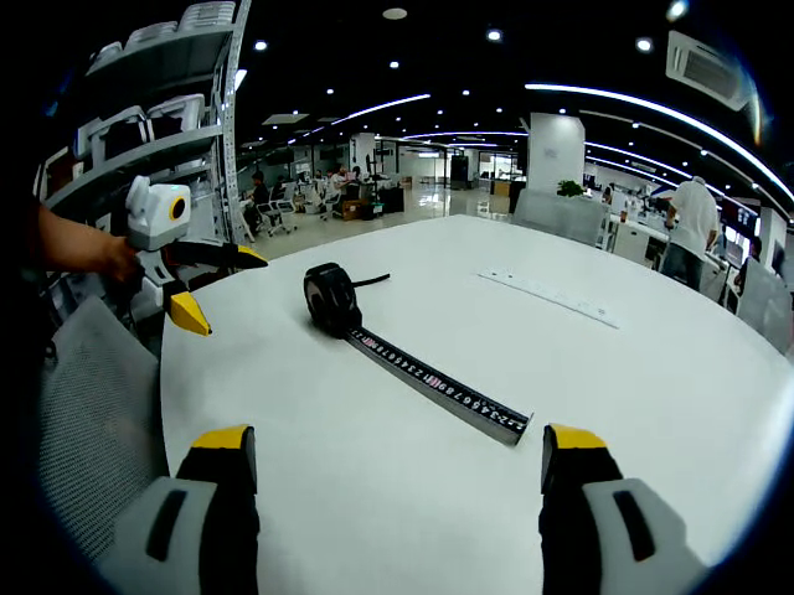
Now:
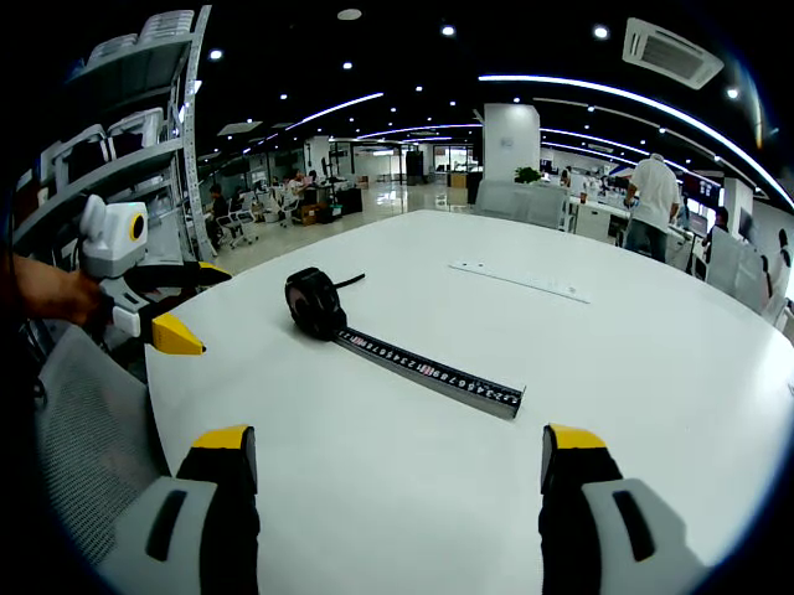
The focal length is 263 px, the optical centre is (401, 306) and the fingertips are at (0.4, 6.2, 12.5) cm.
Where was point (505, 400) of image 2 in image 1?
[509, 424]
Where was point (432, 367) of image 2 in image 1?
[439, 379]
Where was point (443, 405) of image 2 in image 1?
[446, 420]
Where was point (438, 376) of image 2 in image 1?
[444, 389]
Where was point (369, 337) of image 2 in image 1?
[380, 340]
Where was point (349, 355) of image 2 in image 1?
[358, 355]
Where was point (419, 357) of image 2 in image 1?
[428, 367]
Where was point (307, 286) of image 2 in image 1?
[323, 282]
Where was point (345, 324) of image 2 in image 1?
[360, 323]
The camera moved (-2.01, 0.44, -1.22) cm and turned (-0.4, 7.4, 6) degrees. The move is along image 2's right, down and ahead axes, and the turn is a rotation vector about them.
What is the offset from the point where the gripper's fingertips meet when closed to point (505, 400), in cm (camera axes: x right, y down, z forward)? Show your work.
In image 1: (509, 424)
Lens distortion: too large to triangulate
Estimated depth ≈ 22.0 cm
Right of the camera ≈ 9.6 cm
Down from the camera ≈ 8.7 cm
From the fingertips = (right, down, depth) − fingertips = (9.6, 8.7, 22.0) − (0.4, 6.2, 12.5) = (9.2, 2.5, 9.5) cm
Would the fingertips close on that exact spot? no
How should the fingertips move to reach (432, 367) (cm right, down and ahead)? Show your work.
In image 1: (439, 379)
Lens distortion: small
Corrected for the turn = (439, 379) rotated by (0.4, -7.4, -6) degrees = (412, 374)
Disparity in x = 412 − 432 = -20 px
Pixels from centre = 412 − 401 = 11 px
Depth = (focal length × move right − pixels from centre × move ahead) / disparity = (263 × (-2.01) − 11 × (-1.22)) / (-20) = (-528.63 − (-13.42)) / (-20) = -515.21 / (-20) = 25.8 cm
Right of the camera = (x − centre x) × depth / focal length = (432 − 401) × 25.8 / 263 = 3.0 cm
Down from the camera = (y − centre y) × depth / focal length = (367 − 306) × 25.8 / 263 = 6.0 cm
From the fingertips = (right, down, depth) − fingertips = (3.0, 6.0, 25.8) − (0.4, 6.2, 12.5) = (2.6, -0.2, 13.3) cm
Would the fingertips close on that exact spot? no
